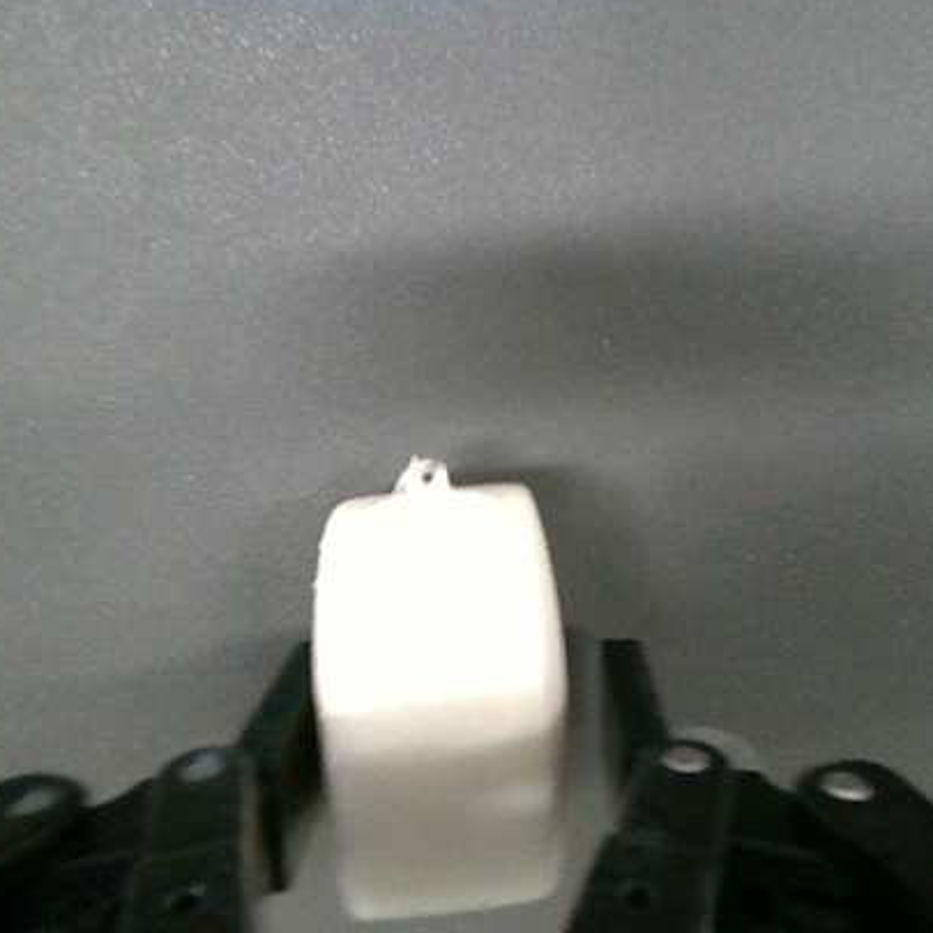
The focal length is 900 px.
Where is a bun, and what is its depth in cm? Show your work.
Position in the image: (441, 712)
Edge pixels: (314, 695), (567, 677)
Apparent size = sqrt((567 - 314)**2 + (695 - 677)**2) = 254 px
True size ~ 3.4 cm
Depth = focal length * true size / apparent size = 900 * 3.4 / 254 = 12.0 cm
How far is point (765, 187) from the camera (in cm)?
15.4
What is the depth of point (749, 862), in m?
0.103
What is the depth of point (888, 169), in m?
0.153
